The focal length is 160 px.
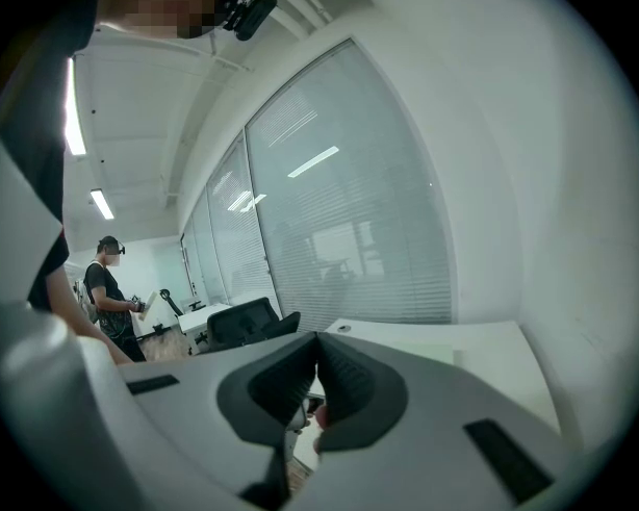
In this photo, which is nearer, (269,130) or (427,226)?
(427,226)

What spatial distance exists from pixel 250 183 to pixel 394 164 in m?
1.03

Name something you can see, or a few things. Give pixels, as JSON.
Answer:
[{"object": "person", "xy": [107, 290]}]

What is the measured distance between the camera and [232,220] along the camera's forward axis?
1366mm

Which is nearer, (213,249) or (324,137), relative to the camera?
(324,137)

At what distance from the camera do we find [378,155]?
0.57m

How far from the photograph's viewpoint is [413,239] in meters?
0.56

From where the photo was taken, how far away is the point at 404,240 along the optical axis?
0.58 meters

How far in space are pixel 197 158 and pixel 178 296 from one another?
3.28 m

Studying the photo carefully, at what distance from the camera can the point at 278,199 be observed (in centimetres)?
95.4

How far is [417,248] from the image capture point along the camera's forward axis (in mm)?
554

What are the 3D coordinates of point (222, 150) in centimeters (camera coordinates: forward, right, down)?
(133.3, -104.6, -113.3)

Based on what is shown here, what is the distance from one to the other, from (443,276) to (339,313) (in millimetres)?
543

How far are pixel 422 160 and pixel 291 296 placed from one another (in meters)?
1.02

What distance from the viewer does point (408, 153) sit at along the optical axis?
0.50 meters

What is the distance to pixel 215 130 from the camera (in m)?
1.42

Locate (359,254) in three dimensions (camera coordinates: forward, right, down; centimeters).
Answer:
(70.7, 18.4, -0.5)
